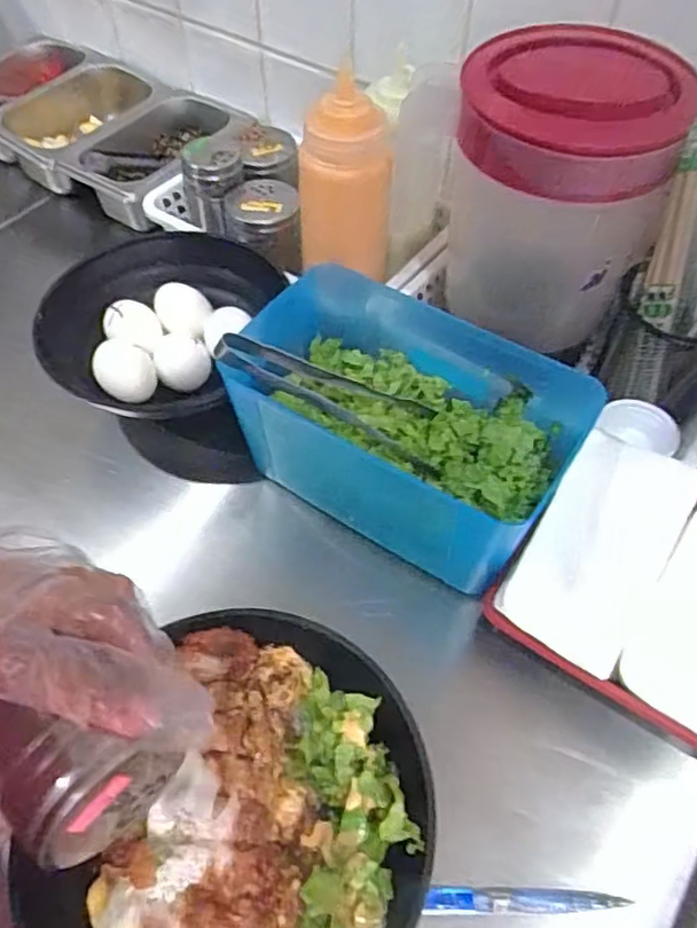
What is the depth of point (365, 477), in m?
0.399
